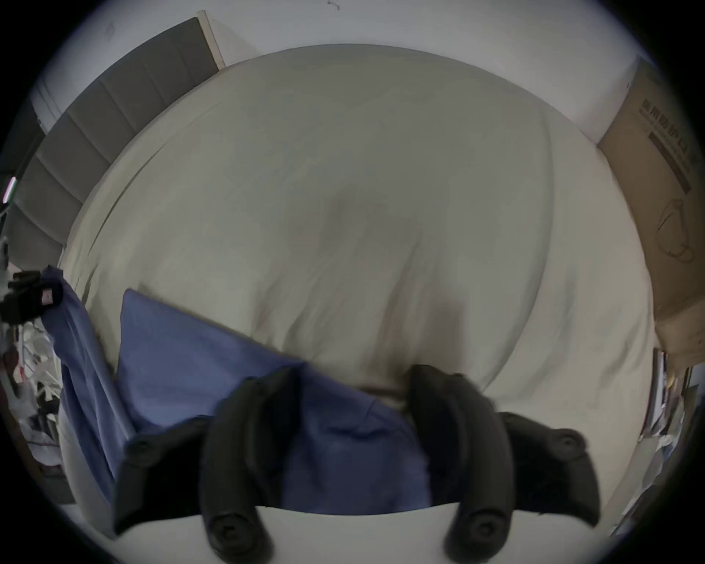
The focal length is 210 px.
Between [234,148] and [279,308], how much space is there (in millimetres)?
173

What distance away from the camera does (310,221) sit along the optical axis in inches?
4.78

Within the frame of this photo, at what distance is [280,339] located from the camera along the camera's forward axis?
0.343 feet

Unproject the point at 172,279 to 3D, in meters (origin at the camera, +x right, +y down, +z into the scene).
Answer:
(-0.130, -0.002, 0.116)

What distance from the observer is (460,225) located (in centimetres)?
11.6

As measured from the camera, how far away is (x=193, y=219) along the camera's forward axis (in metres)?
0.13

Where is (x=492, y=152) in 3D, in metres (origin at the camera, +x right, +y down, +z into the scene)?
(0.132, -0.122, 0.142)

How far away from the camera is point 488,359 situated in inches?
3.69

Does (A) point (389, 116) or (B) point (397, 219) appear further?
(A) point (389, 116)

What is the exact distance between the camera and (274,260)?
115 mm

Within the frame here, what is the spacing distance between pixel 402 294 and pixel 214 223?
0.450 ft

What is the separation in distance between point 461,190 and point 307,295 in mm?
124

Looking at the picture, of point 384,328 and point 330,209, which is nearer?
point 384,328

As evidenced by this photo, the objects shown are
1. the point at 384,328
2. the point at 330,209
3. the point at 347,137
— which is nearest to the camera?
the point at 384,328

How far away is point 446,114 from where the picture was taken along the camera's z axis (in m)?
0.16

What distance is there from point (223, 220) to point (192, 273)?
4.3 centimetres

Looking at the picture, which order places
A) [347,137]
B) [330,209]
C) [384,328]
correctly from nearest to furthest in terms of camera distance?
1. [384,328]
2. [330,209]
3. [347,137]

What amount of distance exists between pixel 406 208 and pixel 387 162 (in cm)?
4.4

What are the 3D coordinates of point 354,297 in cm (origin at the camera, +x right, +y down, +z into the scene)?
(0.1, 0.8, 10.6)

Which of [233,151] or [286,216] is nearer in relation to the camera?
[286,216]

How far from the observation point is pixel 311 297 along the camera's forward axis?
10.7 cm

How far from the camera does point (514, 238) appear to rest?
0.11 m

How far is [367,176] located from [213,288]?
0.12 m
